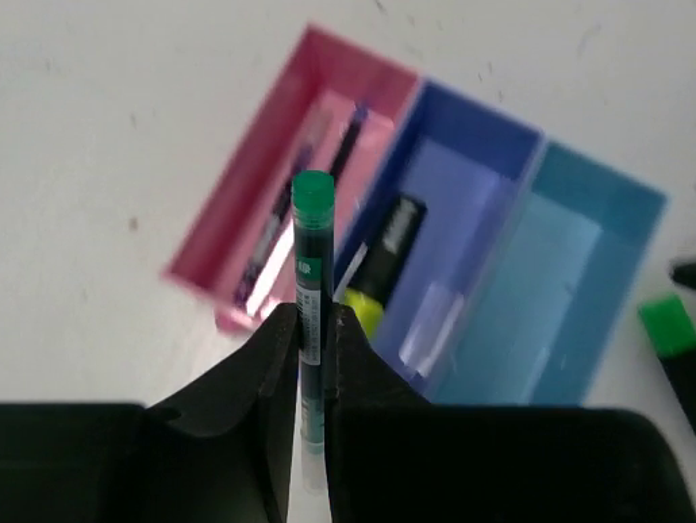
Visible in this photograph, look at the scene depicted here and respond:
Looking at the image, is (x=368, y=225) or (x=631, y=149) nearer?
(x=368, y=225)

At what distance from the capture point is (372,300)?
0.328 m

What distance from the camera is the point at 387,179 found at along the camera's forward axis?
330 mm

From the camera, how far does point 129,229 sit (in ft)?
1.147

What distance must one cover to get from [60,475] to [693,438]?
39.8 centimetres

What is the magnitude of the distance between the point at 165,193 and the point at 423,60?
20.4cm

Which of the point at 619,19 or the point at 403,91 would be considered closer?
the point at 403,91

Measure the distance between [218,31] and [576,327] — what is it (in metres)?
0.313

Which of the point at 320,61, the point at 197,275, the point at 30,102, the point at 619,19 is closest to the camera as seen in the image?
the point at 197,275

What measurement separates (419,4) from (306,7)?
3.26 inches

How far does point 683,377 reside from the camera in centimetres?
33.1

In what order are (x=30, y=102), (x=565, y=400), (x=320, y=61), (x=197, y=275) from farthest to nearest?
(x=30, y=102) > (x=320, y=61) > (x=197, y=275) > (x=565, y=400)

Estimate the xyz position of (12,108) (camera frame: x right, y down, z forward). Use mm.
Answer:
(-236, -107, 362)

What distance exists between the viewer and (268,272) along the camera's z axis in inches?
13.45

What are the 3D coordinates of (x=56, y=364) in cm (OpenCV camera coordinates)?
(-18.7, 6.6, 33.3)

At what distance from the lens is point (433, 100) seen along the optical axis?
31.4cm

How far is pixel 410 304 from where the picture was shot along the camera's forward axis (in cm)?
34.3

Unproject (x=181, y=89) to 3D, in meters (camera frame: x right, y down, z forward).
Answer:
(-0.117, -0.121, 0.368)

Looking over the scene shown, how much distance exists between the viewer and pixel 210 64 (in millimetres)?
372

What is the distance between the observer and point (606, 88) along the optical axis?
1.240 ft

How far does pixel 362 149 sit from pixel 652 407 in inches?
9.83

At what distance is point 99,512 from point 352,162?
337 millimetres
